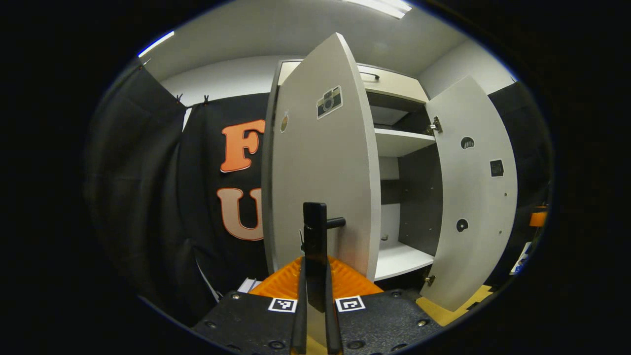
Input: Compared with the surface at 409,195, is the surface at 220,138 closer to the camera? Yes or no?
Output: No.
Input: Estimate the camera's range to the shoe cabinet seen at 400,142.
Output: Roughly 17.4 in.
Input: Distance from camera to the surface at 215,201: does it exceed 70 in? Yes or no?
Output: No.
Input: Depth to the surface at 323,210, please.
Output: Roughly 4.8 in.
